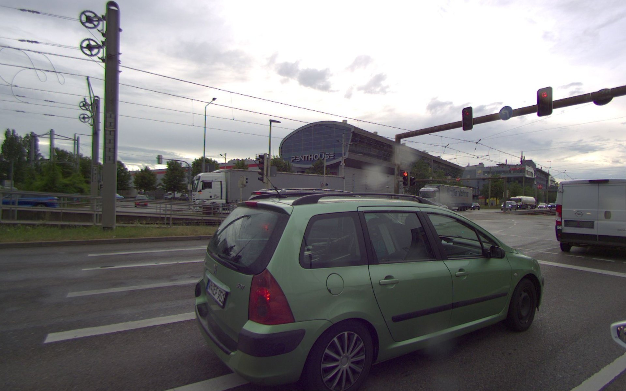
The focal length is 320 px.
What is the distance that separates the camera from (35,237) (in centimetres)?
861

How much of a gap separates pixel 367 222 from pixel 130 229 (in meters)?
9.62

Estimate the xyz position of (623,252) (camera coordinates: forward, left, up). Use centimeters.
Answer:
(973, -934, -159)

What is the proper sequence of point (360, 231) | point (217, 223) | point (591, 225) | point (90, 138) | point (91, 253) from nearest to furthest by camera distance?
point (217, 223) < point (360, 231) < point (91, 253) < point (591, 225) < point (90, 138)

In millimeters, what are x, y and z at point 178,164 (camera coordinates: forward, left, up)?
(73823, 31540, 7450)

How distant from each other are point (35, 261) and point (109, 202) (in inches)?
170

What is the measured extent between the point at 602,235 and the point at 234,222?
10.9 m

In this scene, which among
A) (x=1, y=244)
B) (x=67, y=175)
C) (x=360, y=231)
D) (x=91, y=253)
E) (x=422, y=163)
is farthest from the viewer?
(x=422, y=163)

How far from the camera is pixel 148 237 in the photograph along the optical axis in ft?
31.8

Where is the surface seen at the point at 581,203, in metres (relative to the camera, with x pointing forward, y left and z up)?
(9.32, -7.72, -0.15)

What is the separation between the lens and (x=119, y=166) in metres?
79.1

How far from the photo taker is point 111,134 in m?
10.6

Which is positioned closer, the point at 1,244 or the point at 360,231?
the point at 360,231

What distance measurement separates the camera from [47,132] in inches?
1411

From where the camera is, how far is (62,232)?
30.5 feet

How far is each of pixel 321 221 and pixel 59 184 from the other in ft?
149

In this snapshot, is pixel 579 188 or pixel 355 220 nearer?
pixel 355 220

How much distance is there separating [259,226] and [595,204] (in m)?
10.7

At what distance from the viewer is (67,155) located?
160 feet

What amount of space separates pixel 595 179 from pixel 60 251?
1406 cm

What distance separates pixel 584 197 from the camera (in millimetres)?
9243

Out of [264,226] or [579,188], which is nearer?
[264,226]

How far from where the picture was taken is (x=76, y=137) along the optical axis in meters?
40.2
